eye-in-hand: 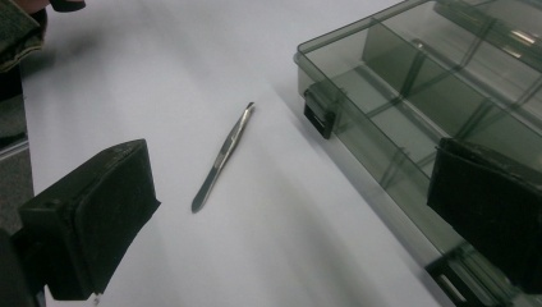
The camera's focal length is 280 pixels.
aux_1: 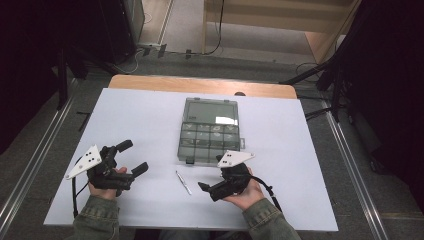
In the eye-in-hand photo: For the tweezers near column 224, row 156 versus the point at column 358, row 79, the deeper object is the point at column 358, row 79.
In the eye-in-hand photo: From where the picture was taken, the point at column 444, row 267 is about 0.13 meters away.
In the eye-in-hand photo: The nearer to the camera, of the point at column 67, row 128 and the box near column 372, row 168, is the box near column 372, row 168.
